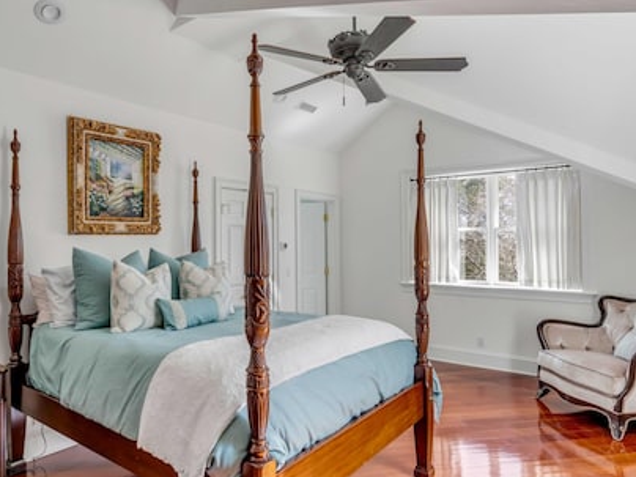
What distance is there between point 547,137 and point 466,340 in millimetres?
2544

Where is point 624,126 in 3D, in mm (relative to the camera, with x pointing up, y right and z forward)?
(731, 1983, 3164)

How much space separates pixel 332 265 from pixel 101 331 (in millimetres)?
3788

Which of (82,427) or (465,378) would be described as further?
(465,378)

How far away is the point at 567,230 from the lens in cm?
468

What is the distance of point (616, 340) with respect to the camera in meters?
4.11

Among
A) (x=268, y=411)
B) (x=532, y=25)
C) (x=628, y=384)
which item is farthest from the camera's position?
(x=628, y=384)

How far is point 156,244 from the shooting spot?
12.5ft

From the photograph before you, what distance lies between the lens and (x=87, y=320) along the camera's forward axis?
269 cm

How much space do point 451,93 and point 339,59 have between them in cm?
123

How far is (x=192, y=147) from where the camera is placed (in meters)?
4.12

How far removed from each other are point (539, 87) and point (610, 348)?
7.89ft

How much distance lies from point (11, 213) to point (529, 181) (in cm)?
457

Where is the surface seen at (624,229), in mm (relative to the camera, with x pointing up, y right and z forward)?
(88, 2761, 4412)

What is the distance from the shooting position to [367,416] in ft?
7.53

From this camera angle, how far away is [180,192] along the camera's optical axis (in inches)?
158

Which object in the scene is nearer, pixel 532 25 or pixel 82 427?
pixel 82 427

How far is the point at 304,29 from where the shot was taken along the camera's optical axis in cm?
362

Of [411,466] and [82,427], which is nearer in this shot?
[82,427]

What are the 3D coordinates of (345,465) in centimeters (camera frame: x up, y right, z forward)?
(-103, 12, 212)

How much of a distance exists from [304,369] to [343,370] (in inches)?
10.1

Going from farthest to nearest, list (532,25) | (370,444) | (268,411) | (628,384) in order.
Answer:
(628,384)
(532,25)
(370,444)
(268,411)

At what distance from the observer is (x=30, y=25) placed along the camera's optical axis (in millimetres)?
2643
